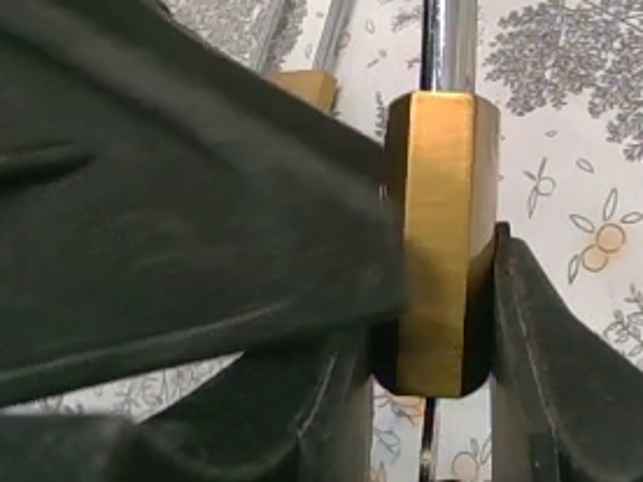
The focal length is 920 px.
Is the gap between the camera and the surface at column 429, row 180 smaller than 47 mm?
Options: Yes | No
No
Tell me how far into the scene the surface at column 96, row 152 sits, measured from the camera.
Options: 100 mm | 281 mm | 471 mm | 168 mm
100 mm
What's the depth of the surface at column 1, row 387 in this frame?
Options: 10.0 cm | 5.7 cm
10.0 cm
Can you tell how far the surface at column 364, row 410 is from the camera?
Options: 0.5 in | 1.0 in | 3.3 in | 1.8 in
3.3 in
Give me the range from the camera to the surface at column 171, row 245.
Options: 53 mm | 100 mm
100 mm
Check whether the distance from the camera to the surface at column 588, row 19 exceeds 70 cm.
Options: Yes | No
No
